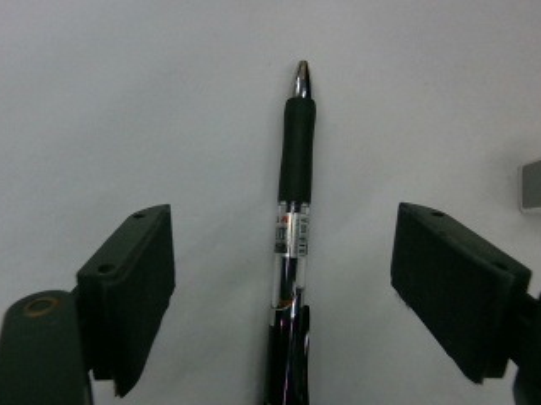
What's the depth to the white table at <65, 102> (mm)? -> 134 mm
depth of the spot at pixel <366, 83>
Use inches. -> 5.7 in
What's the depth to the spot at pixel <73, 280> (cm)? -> 12.6 cm
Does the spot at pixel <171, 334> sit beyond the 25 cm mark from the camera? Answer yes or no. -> No
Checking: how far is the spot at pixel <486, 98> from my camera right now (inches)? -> 5.8 in
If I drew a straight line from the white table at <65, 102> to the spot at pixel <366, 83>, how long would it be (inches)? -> 4.6 in
